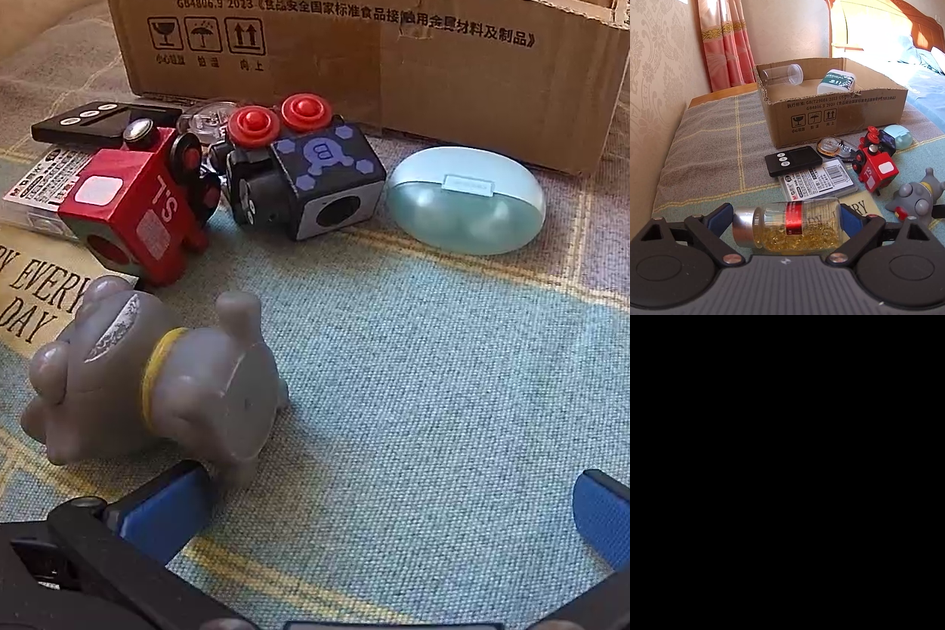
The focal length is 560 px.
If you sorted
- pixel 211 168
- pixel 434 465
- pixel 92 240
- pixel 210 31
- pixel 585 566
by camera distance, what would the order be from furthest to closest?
pixel 210 31 → pixel 211 168 → pixel 92 240 → pixel 434 465 → pixel 585 566

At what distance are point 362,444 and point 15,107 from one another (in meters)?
0.321

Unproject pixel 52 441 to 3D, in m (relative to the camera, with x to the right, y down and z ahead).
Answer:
(-0.074, 0.034, 0.141)

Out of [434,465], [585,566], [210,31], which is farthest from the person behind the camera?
[210,31]

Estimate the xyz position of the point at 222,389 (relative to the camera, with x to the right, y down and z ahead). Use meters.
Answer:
(-0.022, 0.017, 0.131)

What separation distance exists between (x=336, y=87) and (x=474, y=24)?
0.072m

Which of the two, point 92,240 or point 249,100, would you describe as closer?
point 92,240

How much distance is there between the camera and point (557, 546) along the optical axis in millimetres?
132

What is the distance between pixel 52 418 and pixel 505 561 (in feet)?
0.419

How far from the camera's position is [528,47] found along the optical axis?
0.183 m

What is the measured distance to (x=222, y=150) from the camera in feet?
0.654

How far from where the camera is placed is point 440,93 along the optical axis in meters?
0.218

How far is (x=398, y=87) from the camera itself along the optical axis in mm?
224

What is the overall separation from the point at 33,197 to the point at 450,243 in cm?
18.6

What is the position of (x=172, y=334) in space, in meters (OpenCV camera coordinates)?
(-0.038, 0.005, 0.145)

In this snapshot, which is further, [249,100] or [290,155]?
[249,100]

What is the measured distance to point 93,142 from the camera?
24.6 centimetres

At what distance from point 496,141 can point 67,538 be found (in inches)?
8.50

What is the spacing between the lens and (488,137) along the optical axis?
0.734ft

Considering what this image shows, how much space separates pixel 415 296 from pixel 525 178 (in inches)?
2.48

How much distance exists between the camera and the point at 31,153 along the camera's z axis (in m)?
0.281

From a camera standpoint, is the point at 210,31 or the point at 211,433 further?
the point at 210,31

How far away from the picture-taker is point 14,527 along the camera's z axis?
8.3cm
